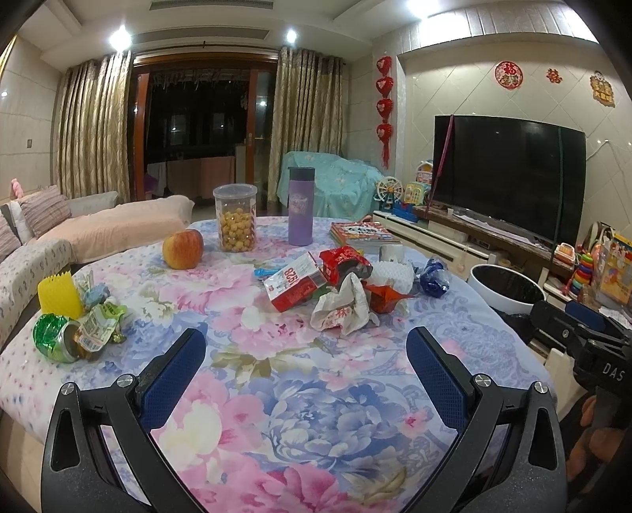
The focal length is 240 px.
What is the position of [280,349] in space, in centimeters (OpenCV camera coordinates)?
(-2.8, 10.4, 27.1)

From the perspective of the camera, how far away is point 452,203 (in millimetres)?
1490

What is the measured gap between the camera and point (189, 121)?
9.191ft

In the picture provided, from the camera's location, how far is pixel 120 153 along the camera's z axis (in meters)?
1.797

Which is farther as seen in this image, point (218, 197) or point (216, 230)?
point (216, 230)

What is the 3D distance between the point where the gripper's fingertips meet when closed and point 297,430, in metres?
0.117

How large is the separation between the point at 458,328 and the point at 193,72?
11.611 feet

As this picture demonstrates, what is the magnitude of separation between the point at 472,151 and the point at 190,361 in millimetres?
1825

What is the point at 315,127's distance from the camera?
2.598 metres

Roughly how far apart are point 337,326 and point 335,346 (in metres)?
0.041

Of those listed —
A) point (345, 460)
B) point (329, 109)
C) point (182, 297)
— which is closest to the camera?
point (345, 460)

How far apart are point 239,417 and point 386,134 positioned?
243.1cm

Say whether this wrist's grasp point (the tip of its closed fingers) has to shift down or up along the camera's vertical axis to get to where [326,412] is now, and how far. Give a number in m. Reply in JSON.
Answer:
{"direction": "down", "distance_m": 0.104}

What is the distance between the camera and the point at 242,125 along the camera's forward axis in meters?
3.091

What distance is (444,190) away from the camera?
1519mm

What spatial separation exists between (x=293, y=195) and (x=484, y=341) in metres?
0.492

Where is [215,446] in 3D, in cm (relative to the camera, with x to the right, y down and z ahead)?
(-7.2, 15.2, 14.5)

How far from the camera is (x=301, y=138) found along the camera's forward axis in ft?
8.492

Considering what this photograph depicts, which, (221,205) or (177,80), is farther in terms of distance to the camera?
(177,80)

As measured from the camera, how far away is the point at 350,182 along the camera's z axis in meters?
2.118

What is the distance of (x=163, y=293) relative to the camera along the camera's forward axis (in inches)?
13.96

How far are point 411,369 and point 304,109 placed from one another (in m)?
2.896

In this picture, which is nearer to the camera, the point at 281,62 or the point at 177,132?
the point at 281,62

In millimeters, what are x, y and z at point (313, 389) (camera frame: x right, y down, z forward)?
(9, 128, 217)

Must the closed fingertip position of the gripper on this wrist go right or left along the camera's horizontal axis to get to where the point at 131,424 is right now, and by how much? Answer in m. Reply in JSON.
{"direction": "left", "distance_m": 0.047}

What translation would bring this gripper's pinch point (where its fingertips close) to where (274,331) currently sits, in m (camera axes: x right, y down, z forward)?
(-0.038, 0.056, 0.170)

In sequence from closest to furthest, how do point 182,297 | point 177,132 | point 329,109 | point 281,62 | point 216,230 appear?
1. point 182,297
2. point 216,230
3. point 281,62
4. point 329,109
5. point 177,132
